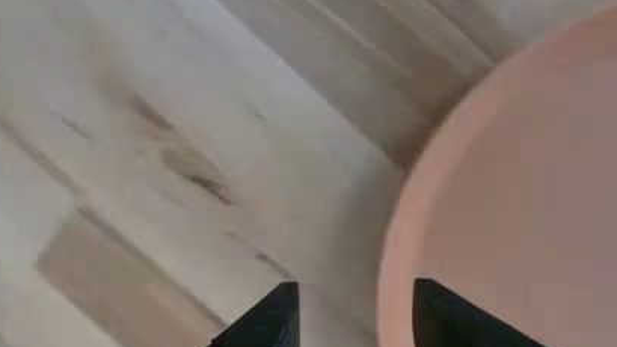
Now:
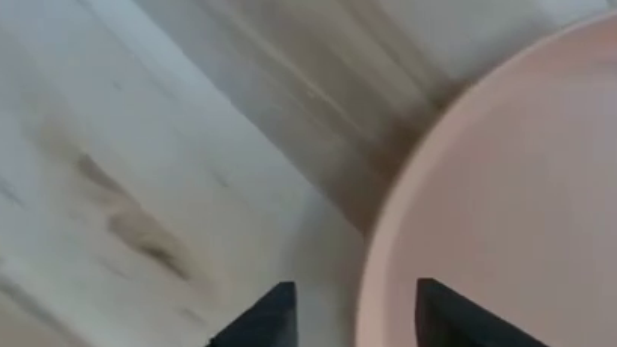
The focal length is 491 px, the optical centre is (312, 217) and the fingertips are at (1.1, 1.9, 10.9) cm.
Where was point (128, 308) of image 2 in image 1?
[185, 232]
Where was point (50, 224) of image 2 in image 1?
[117, 158]
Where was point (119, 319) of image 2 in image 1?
[178, 241]
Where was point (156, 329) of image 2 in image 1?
[208, 250]
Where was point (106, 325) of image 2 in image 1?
[168, 247]
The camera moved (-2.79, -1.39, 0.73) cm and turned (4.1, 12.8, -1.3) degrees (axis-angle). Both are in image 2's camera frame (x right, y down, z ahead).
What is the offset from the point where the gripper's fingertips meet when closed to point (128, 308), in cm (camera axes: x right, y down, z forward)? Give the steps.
Match in image 1: (185, 232)
Lens distortion: small
Corrected for the turn = (185, 232) rotated by (-4.1, -12.8, 1.3) degrees = (57, 266)
Disparity in x = 57 - 128 = -71 px
Pixels from centre = 57 - 312 = -255 px
Depth = (focal length * move right - pixels from centre * move ahead) / disparity = (491 * (-2.79) - (-255) * 0.73) / (-71) = (-1369.89 - (-186.15)) / (-71) = -1183.74 / (-71) = 16.7 cm
Right of the camera = (x - centre x) * depth / focal length = (128 - 312) * 16.7 / 491 = -6.3 cm
Down from the camera = (y - centre y) * depth / focal length = (308 - 217) * 16.7 / 491 = 3.1 cm
Offset = (right, down, depth) - fingertips = (-6.3, 3.1, 16.7) - (1.1, 1.9, 10.9) = (-7.4, 1.2, 5.8) cm
Between the fingers? no
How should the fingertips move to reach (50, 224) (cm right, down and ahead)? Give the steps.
Match in image 1: (117, 158)
Lens distortion: small
Corrected for the turn = (117, 158) rotated by (-4.1, -12.8, 1.3) degrees = (-22, 182)
Disparity in x = -22 - 50 = -72 px
Pixels from centre = -22 - 312 = -334 px
Depth = (focal length * move right - pixels from centre * move ahead) / disparity = (491 * (-2.79) - (-334) * 0.73) / (-72) = (-1369.89 - (-243.82)) / (-72) = -1126.07 / (-72) = 15.6 cm
Right of the camera = (x - centre x) * depth / focal length = (50 - 312) * 15.6 / 491 = -8.3 cm
Down from the camera = (y - centre y) * depth / focal length = (224 - 217) * 15.6 / 491 = 0.2 cm
Offset = (right, down, depth) - fingertips = (-8.3, 0.2, 15.6) - (1.1, 1.9, 10.9) = (-9.4, -1.7, 4.7) cm
Between the fingers? no
